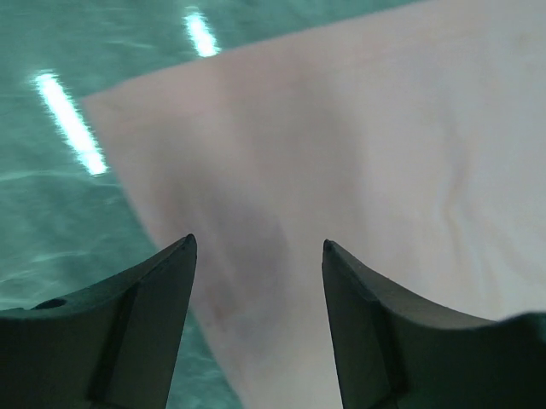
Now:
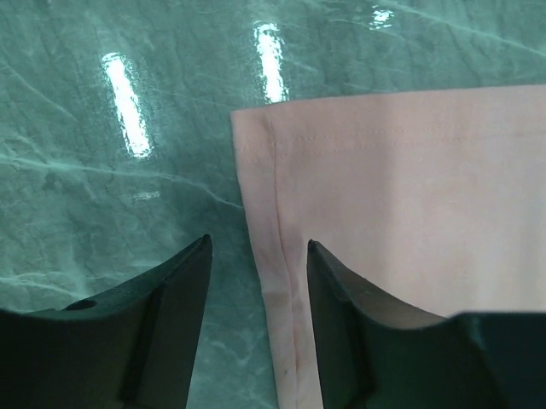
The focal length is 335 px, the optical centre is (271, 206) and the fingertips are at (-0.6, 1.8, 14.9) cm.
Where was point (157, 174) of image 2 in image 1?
[28, 173]
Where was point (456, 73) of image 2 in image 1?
[287, 21]
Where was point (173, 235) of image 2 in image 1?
[65, 225]
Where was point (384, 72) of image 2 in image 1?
[218, 34]
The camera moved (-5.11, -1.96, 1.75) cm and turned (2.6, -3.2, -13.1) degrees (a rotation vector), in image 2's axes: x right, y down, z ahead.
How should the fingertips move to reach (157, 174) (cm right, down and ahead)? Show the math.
Same point in image 1: (28, 173)
Lens distortion: small
With the camera's turn undone = (28, 173) rotated by (-2.6, 3.2, 13.1) degrees = (68, 139)
Shift in x = 68 - 157 = -89 px
Pixels from centre = 68 - 271 = -203 px
Depth = (focal length × move right - pixels from centre × move ahead) / shift = (335 × (-5.11) - (-203) × 1.75) / (-89) = (-1711.85 - (-355.25)) / (-89) = -1356.6 / (-89) = 15.2 cm
Right of the camera = (x - centre x) × depth / focal length = (157 - 271) × 15.2 / 335 = -5.2 cm
Down from the camera = (y - centre y) × depth / focal length = (174 - 206) × 15.2 / 335 = -1.5 cm
Offset = (right, down, depth) - fingertips = (-5.2, -1.5, 15.2) - (-0.6, 1.8, 14.9) = (-4.6, -3.3, 0.3) cm
Between the fingers? no
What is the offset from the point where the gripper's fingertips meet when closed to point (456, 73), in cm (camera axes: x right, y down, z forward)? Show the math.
Same point in image 1: (287, 21)
Lens distortion: small
With the camera's turn undone = (287, 21) rotated by (-2.6, 3.2, 13.1) degrees = (344, 49)
Shift in x = 344 - 456 = -112 px
Pixels from centre = 344 - 271 = 73 px
Depth = (focal length × move right - pixels from centre × move ahead) / shift = (335 × (-5.11) - 73 × 1.75) / (-112) = (-1711.85 - 127.75) / (-112) = -1839.6 / (-112) = 16.4 cm
Right of the camera ≈ 9.2 cm
Down from the camera ≈ -6.6 cm
Offset = (right, down, depth) - fingertips = (9.2, -6.6, 16.4) - (-0.6, 1.8, 14.9) = (9.8, -8.4, 1.5) cm
Between the fingers? no
